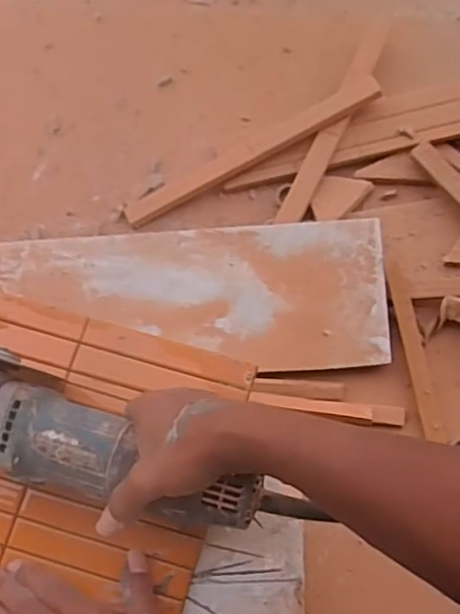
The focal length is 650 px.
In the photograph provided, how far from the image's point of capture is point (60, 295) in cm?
67.6

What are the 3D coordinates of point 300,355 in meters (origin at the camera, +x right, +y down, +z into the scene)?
(0.070, 0.050, 0.629)

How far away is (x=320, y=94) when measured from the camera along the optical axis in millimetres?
741

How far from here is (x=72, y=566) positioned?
489 mm

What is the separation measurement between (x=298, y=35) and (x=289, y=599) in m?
0.621

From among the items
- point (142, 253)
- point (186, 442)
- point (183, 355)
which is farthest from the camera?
point (142, 253)

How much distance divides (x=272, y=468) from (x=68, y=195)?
1.549 ft

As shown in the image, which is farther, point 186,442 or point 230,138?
point 230,138

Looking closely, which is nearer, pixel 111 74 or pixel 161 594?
pixel 161 594

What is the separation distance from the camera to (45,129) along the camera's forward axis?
0.786 meters

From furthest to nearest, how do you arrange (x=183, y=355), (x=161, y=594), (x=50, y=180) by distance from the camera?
(x=50, y=180), (x=183, y=355), (x=161, y=594)

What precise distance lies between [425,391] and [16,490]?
379mm

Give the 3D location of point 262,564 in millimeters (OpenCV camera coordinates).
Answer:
(26, 205, 485)

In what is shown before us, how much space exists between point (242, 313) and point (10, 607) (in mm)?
335

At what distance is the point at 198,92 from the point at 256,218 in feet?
0.547

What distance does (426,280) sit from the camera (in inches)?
26.23

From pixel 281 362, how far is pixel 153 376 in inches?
5.58

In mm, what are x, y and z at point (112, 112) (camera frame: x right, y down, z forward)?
(-126, -207, 789)

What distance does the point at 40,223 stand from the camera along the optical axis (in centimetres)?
74.5

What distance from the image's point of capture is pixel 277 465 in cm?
37.5

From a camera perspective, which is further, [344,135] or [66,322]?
[344,135]

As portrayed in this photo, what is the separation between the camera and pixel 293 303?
2.119ft

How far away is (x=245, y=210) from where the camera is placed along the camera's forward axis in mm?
727
